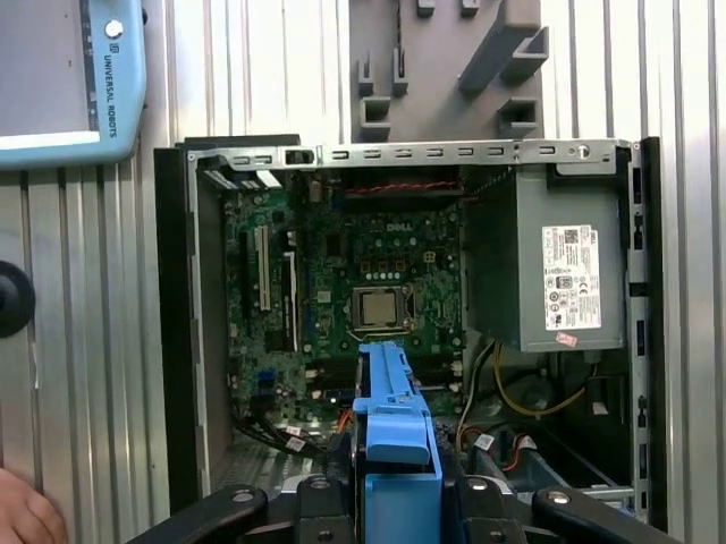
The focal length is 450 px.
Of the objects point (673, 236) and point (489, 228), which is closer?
point (489, 228)

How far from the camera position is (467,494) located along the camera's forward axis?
10.7cm

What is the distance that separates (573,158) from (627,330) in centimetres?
13.3

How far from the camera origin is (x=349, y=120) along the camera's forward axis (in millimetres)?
479

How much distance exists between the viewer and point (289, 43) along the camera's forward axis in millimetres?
477

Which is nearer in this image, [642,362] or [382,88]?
[642,362]

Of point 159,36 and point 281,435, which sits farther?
point 159,36

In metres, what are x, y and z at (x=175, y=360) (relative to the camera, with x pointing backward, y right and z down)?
(-0.308, -0.130, 0.058)

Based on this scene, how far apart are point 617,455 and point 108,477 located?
0.50 meters

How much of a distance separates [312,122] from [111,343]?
31.9cm

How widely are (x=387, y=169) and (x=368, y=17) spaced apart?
253mm

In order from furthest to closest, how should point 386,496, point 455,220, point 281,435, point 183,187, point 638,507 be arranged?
point 455,220, point 281,435, point 638,507, point 183,187, point 386,496

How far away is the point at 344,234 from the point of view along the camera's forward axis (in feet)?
1.53

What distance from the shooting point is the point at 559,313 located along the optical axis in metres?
0.33

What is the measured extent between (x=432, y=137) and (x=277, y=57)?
187mm

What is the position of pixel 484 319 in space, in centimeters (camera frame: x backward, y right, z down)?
(-42.4, 11.5, 4.0)

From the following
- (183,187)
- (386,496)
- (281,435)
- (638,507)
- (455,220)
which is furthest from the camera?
(455,220)

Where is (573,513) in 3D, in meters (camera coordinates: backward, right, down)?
(-0.100, 0.047, 0.053)

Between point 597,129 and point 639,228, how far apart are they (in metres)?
0.22

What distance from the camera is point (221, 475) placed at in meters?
0.39

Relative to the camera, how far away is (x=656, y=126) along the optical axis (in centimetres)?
49.4

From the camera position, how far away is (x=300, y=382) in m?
0.47

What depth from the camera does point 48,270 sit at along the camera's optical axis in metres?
0.47
